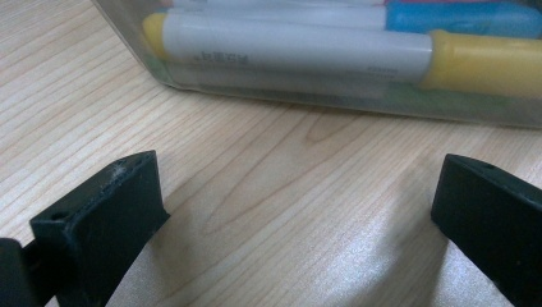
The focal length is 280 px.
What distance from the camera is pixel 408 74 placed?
0.282 ft

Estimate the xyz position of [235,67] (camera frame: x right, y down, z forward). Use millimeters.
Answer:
(-12, -29, 92)

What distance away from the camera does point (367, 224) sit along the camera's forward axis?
0.318 ft

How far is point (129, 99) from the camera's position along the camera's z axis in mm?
117

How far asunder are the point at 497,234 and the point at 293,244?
5.6cm

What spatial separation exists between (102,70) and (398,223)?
0.136m

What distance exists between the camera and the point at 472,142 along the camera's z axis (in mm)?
111

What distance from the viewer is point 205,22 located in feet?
0.286

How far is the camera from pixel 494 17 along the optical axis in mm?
80

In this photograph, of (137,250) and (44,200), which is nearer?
(137,250)

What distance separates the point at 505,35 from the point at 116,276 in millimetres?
125

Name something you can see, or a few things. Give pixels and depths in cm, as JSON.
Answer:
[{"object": "yellow-capped marker", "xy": [288, 41], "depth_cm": 8.5}]

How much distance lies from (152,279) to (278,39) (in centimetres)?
8.6

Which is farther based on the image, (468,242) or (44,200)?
(44,200)

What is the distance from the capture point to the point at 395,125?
0.113m

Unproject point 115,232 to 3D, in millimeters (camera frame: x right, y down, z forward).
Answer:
(-37, 18, 65)

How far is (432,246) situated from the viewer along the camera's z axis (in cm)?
9.4
